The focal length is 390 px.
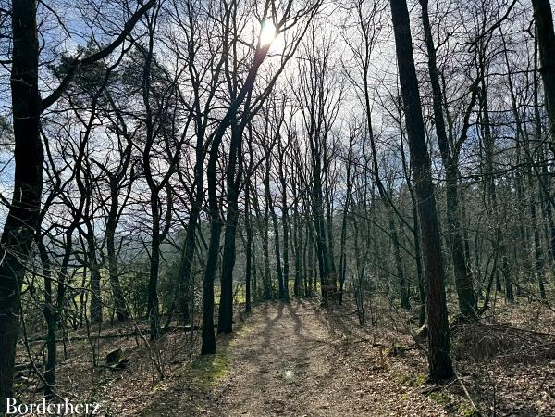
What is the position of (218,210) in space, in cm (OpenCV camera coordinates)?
(-174, 7, 1166)

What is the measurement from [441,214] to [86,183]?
12454 millimetres

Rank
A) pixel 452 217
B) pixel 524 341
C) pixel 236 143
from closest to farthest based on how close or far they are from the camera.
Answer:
pixel 524 341 → pixel 452 217 → pixel 236 143

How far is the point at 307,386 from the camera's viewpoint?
334 inches

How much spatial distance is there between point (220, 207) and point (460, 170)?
8.85m

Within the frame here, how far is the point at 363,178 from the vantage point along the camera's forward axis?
101ft

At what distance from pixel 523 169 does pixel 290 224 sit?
25883mm

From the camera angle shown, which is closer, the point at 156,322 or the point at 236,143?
the point at 156,322

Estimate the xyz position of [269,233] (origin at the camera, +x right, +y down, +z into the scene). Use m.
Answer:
(-0.63, 1.98, 31.81)

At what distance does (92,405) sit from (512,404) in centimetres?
545

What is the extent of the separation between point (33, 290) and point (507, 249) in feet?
31.7

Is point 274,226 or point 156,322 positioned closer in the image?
point 156,322

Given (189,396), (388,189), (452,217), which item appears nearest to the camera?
(189,396)

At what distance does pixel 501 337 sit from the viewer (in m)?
5.81

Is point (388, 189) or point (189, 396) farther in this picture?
point (388, 189)

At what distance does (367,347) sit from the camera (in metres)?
11.3

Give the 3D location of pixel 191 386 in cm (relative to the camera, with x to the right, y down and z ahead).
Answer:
(-182, 375, 830)

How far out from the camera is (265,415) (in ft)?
23.0

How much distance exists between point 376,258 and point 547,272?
28.0 feet

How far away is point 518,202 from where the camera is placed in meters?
7.06

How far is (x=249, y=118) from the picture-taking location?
12.9 meters

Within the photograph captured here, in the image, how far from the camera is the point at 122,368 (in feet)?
38.5

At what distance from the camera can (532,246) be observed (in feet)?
40.0
